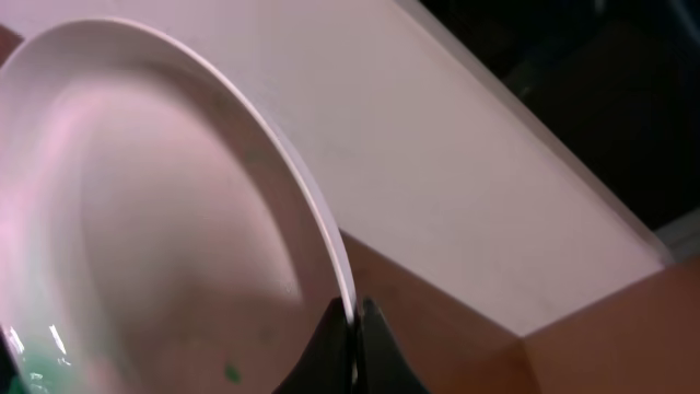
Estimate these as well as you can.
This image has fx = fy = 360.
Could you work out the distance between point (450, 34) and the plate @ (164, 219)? Roughly 50.4 centimetres
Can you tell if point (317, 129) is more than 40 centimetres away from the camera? Yep
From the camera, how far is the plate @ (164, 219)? Roughly 12.4 centimetres
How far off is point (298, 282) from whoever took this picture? Roughly 10.9 centimetres
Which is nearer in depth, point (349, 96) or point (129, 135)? Point (129, 135)
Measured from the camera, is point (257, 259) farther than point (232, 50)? Nope
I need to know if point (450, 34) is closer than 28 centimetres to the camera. Nope
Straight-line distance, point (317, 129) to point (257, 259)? Roughly 47.1 centimetres
